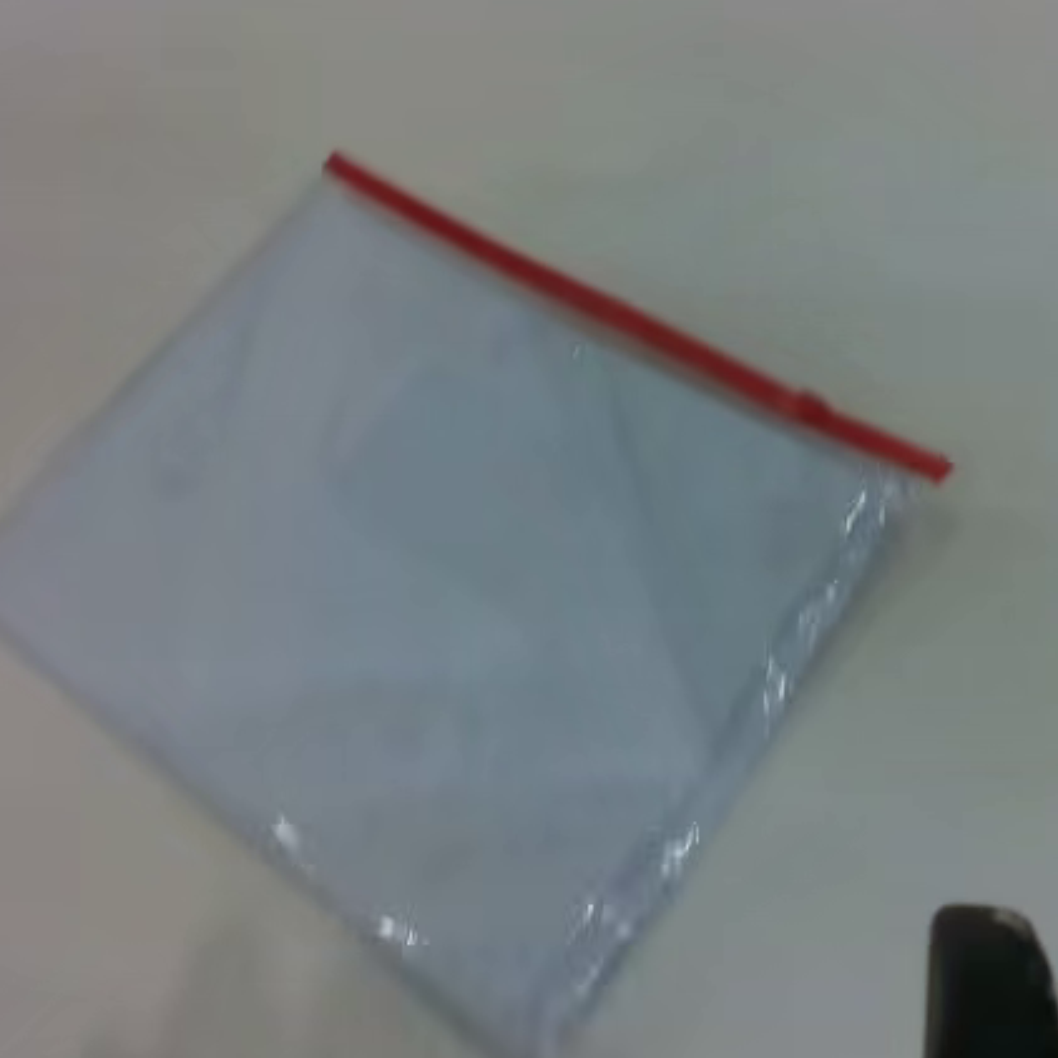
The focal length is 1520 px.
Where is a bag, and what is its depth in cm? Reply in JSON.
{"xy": [448, 584], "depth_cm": 55.0}
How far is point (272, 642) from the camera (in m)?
0.558
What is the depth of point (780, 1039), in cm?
45.9
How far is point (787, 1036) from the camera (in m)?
0.459
